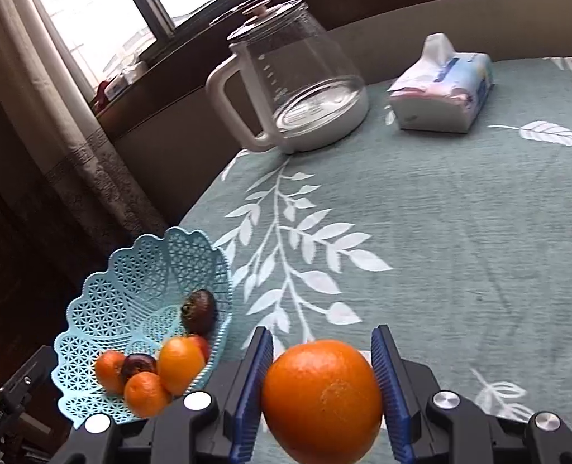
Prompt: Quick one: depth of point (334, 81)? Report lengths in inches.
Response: 16.0 in.

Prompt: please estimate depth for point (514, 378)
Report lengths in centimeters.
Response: 14.7 cm.

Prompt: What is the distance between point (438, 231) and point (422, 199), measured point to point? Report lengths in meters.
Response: 0.040 m.

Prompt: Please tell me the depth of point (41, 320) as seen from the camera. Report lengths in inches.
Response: 54.3 in.

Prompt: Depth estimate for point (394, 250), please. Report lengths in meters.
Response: 0.258 m.

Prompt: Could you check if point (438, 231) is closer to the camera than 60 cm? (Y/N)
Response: Y.

